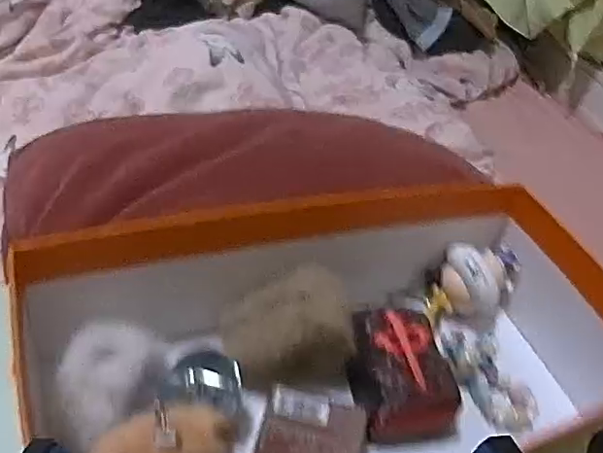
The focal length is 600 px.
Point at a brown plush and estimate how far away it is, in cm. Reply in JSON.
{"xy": [290, 331], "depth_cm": 22.9}
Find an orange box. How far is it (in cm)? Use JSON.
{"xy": [592, 359], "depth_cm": 24.7}
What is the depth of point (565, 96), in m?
1.024
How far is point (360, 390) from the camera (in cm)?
24.0
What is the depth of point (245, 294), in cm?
25.4
